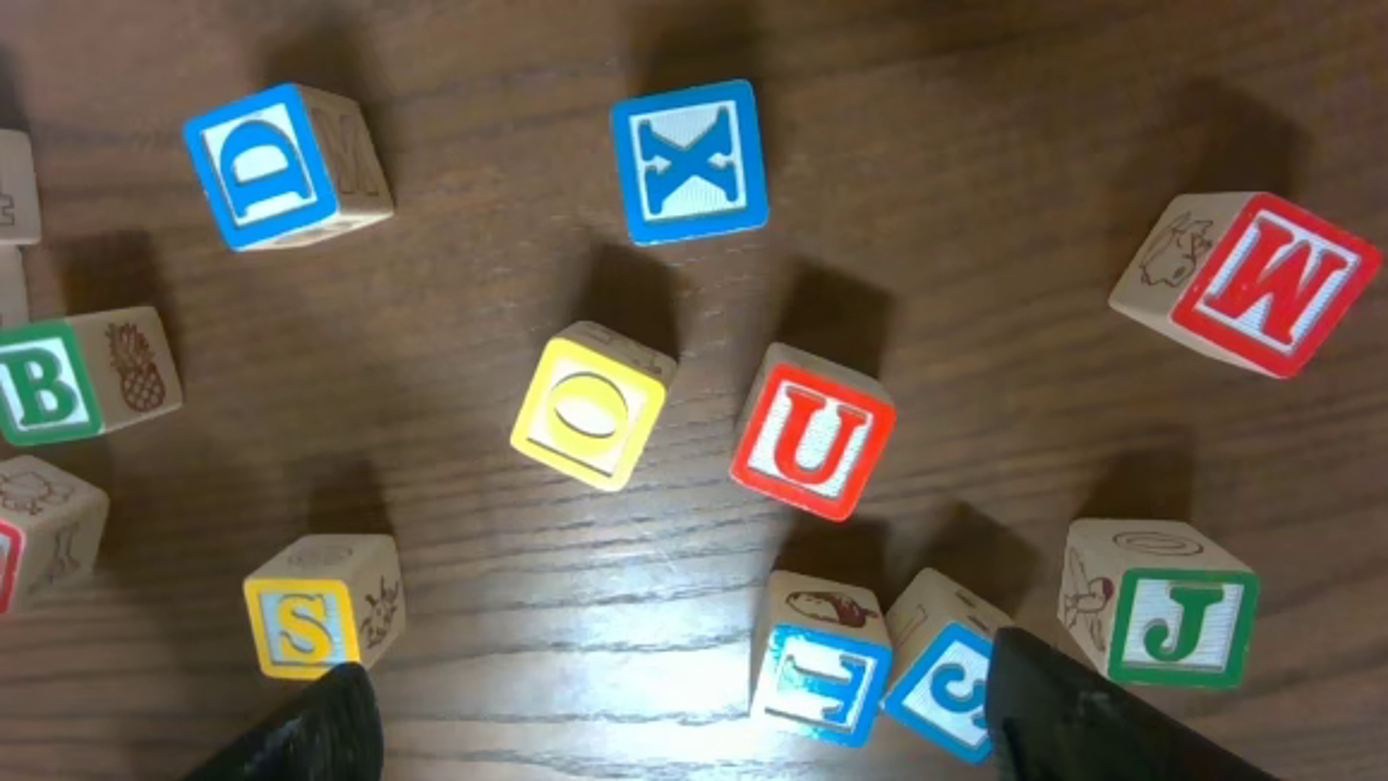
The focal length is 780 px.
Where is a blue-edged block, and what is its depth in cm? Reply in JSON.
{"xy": [684, 132], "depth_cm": 16.2}
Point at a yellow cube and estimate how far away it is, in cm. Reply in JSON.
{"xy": [600, 384], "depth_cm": 17.9}
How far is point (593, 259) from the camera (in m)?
0.20
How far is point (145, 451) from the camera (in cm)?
23.2
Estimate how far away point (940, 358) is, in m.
0.20
